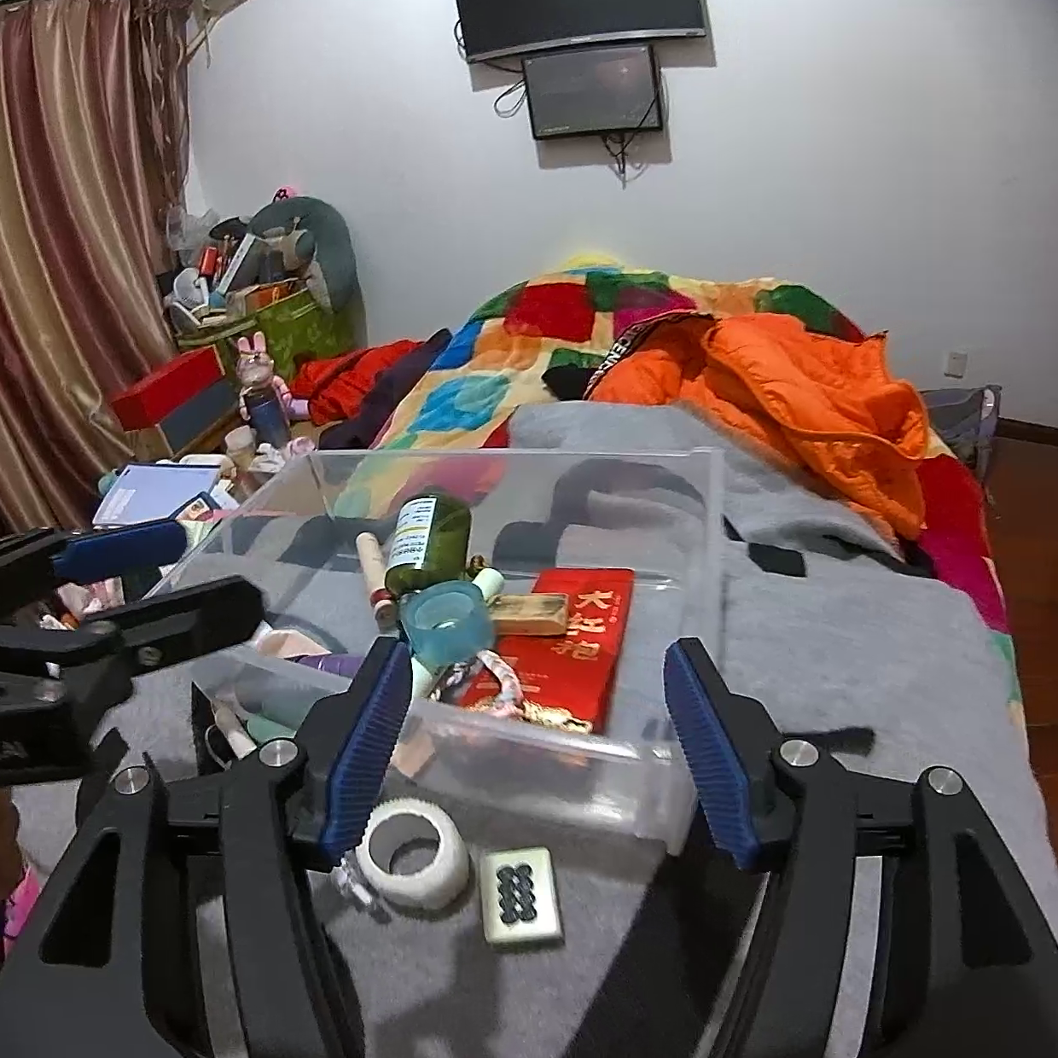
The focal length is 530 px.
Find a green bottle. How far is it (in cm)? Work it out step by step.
Position in the image: (427, 551)
Edges: (392, 540), (466, 550)
Size in pixels = sqrt((466 - 392)^2 + (550 - 540)^2) = 75 px
Real size: about 4.0 cm
Distance = focal length * real size / size in pixels = 530 * 4.0 / 75 = 28.3 cm
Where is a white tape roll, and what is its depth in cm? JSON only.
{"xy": [404, 821], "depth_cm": 16.7}
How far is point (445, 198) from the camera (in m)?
1.56
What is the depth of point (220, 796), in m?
0.06
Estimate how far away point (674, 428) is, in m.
0.45
